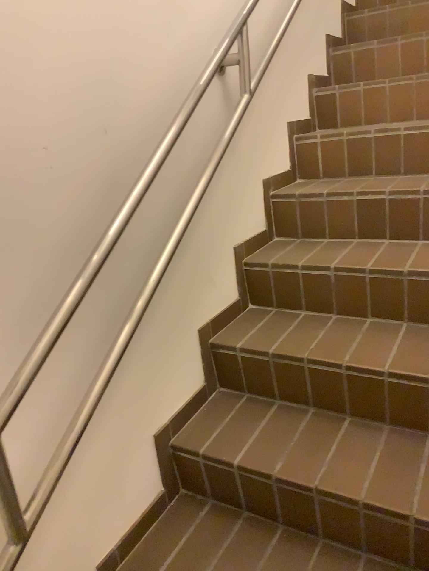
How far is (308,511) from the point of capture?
117 centimetres

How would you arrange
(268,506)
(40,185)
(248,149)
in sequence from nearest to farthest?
(40,185), (268,506), (248,149)

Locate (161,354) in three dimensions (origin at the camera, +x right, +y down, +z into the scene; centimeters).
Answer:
(-14, 20, 128)

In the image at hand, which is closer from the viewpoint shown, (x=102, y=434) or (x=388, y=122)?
(x=102, y=434)

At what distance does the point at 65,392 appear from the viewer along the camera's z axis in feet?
3.29

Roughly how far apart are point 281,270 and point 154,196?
0.59m

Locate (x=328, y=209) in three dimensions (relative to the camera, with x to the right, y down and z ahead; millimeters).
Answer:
(425, -257, 1756)

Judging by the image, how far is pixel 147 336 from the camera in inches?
48.3

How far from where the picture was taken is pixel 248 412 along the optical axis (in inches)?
55.4

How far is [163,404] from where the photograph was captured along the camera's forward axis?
1309 millimetres

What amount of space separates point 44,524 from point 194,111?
108 centimetres

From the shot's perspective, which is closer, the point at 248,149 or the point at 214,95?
the point at 214,95

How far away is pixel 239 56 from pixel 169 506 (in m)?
1.38

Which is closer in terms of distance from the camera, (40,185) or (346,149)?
(40,185)

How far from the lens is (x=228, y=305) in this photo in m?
1.60

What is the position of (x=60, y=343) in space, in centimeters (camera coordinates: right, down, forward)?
(-32, 14, 101)

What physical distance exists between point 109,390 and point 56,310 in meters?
0.28

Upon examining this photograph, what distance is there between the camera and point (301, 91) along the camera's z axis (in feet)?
6.77

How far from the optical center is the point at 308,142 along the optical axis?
1.95 meters

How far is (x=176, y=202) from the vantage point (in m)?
1.28

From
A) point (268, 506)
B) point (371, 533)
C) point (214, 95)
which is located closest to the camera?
point (371, 533)

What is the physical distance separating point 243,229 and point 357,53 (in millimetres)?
1278

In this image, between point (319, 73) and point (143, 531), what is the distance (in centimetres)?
200
